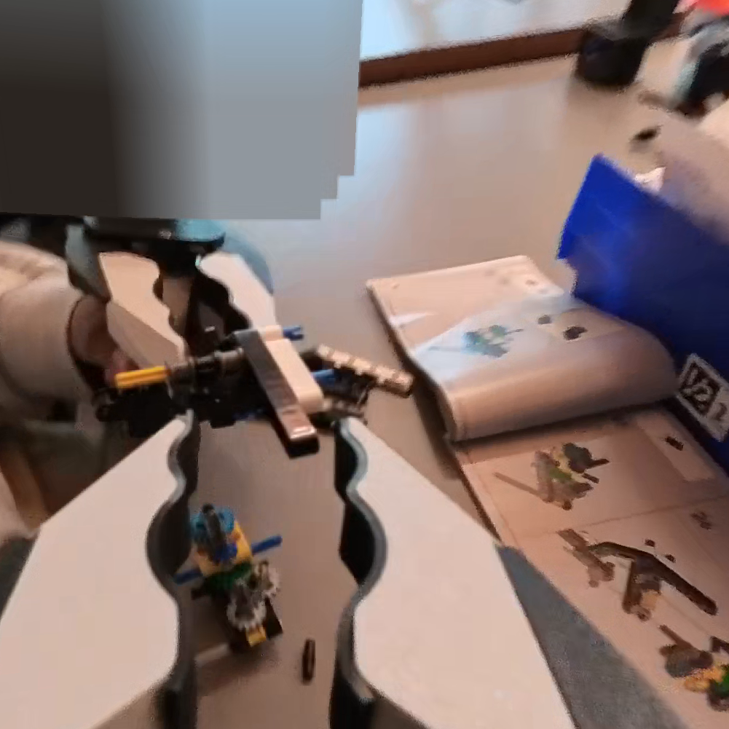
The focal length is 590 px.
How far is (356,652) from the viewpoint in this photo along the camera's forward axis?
7.1 centimetres

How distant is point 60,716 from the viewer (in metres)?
0.055

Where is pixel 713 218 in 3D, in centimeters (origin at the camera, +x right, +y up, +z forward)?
(16.0, 6.3, 33.1)

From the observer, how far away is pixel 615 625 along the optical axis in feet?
0.855

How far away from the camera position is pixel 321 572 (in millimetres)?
277

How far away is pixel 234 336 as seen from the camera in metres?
0.186

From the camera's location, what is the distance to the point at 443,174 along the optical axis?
63.0cm

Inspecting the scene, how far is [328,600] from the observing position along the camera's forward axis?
0.871ft

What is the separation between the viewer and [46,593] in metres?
0.072

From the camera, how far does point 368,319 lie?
0.446 meters
